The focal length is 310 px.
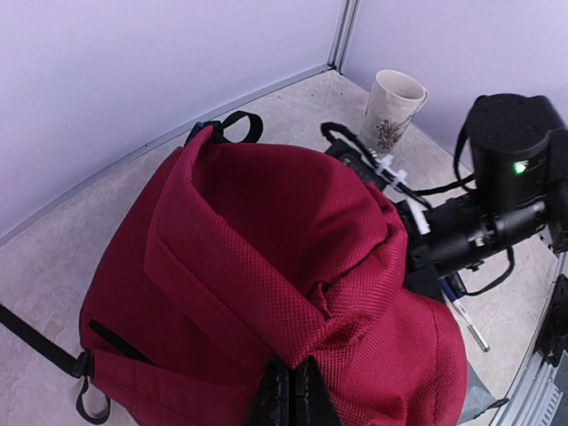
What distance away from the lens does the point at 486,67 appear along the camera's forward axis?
0.499 m

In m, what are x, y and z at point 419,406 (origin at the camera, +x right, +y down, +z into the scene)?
(0.059, 0.085, 0.112)

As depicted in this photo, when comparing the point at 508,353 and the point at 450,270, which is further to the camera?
the point at 508,353

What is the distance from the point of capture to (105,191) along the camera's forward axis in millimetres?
463

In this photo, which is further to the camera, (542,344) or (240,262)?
(542,344)

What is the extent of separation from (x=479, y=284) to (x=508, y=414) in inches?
8.77

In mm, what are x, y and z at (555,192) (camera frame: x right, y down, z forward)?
(183, -14, 157)

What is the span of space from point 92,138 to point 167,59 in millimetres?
180

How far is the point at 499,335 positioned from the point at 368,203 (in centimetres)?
46.0

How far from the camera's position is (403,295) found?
0.129m

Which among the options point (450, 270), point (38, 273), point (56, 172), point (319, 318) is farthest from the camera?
point (56, 172)

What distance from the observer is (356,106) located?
0.661 meters

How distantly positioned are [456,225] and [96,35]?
483 millimetres

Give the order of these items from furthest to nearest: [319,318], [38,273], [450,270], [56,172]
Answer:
[56,172]
[38,273]
[450,270]
[319,318]

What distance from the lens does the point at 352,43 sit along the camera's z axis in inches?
28.23

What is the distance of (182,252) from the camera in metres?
0.106

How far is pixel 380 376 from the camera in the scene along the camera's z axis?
10.7 cm

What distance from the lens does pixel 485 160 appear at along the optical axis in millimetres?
158

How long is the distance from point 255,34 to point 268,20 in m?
0.039

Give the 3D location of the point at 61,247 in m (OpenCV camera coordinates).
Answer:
(-0.345, 0.052, 0.398)

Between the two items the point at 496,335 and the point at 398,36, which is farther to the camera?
the point at 398,36

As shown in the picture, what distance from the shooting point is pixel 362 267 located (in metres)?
0.095

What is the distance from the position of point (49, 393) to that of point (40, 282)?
0.165m
